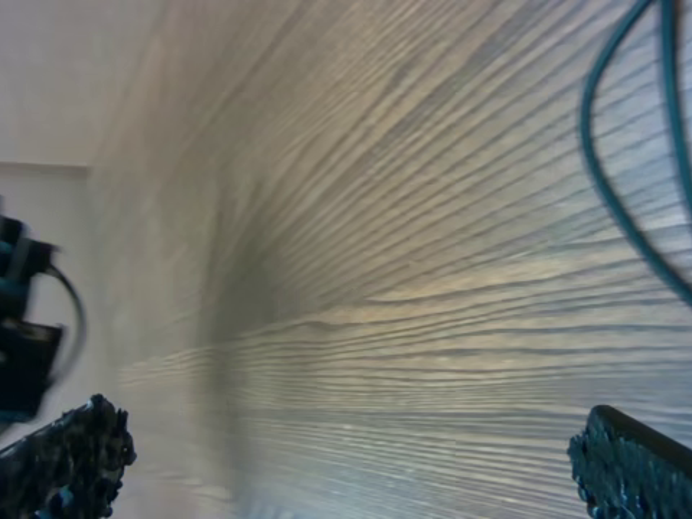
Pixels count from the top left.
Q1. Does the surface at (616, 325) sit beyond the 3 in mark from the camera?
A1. Yes

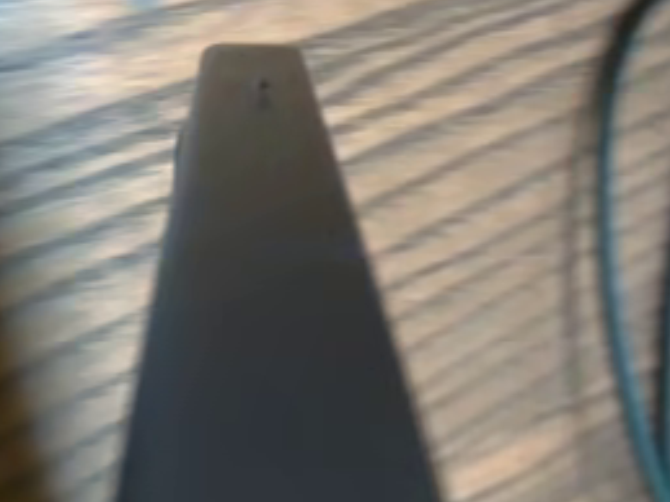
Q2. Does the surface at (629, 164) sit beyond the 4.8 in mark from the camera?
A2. Yes

